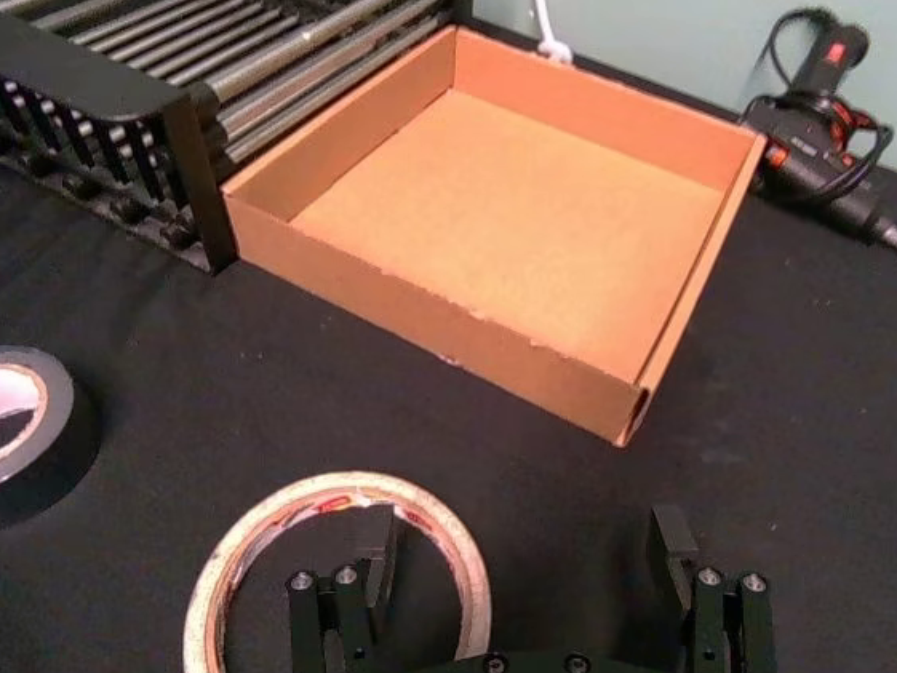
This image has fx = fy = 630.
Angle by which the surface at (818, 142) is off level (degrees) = 27
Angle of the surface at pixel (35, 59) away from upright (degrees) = 88
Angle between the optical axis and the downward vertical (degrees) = 40
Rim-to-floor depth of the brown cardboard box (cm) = 3.8
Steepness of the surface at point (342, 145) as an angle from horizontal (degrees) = 90
